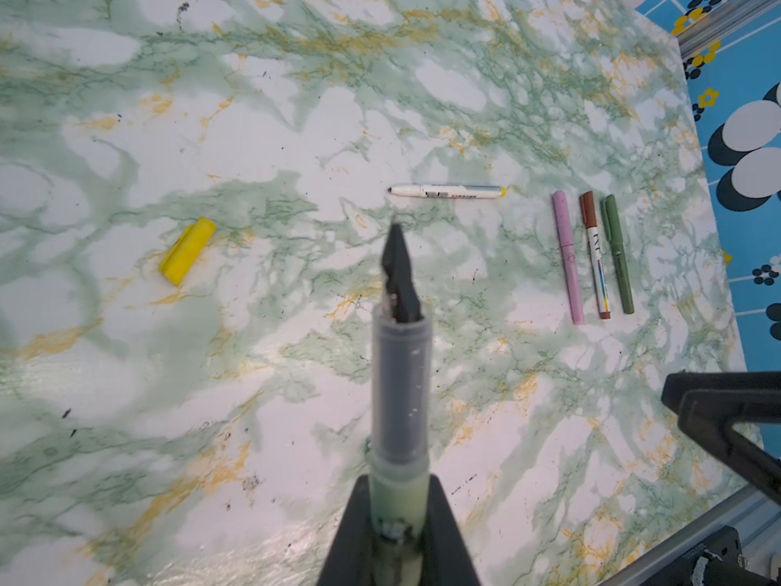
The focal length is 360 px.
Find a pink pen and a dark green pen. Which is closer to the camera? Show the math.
Pink pen: pixel (559, 197), depth ≈ 39.7 cm
Dark green pen: pixel (610, 213), depth ≈ 44.2 cm
Depths: 39.7 < 44.2
Closer: pink pen
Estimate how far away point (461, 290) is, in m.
0.321
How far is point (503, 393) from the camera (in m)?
0.324
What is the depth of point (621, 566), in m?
0.361
